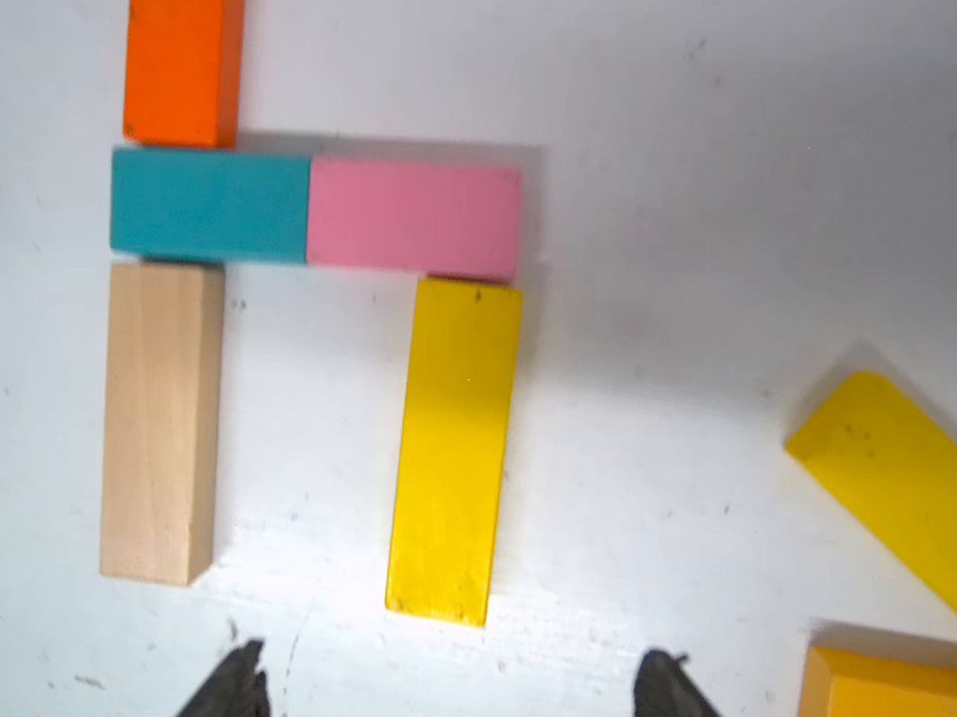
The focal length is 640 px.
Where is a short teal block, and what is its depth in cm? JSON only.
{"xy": [211, 204], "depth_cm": 18.1}
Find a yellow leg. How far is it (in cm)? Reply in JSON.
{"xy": [452, 450], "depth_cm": 17.8}
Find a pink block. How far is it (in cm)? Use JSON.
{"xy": [414, 218], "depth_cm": 17.5}
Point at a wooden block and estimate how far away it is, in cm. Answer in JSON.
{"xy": [163, 422], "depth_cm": 18.6}
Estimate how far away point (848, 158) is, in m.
0.18
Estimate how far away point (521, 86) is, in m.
0.18
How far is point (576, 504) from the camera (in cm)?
18.8
